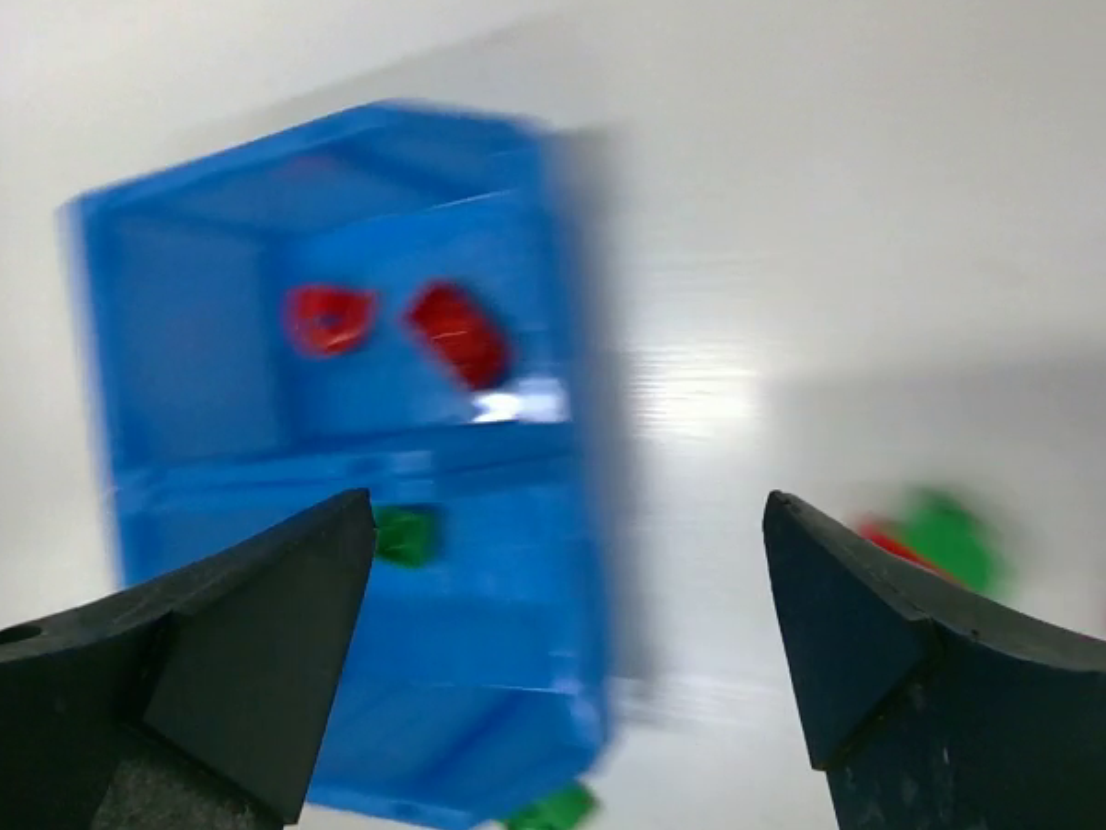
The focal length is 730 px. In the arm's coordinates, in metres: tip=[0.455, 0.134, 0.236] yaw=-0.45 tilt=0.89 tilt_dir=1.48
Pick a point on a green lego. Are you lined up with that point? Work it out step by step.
Green lego: pixel (554, 816)
Where the gripper would land, going straight down: (766, 434)
Offset right in the picture: about -0.109 m
Offset up in the picture: about -0.213 m
Picture right, in the arm's axes = (cos(yaw), sin(yaw)) = (cos(-0.45), sin(-0.45)) = (0.900, -0.435)
Picture up, in the arm's axes = (-sin(yaw), cos(yaw)) = (0.435, 0.900)
Move = offset right * picture right + offset up * picture up = -0.109 * (0.900, -0.435) + (-0.213) * (0.435, 0.900) = (-0.191, -0.144) m
Target = tip + move = (0.455, 0.134) + (-0.191, -0.144) = (0.264, -0.010) m
Length of the move = sqrt((-0.191)^2 + (-0.144)^2) = 0.239 m
Lined up (within 0.02 m)? 0.239 >= 0.02, so no
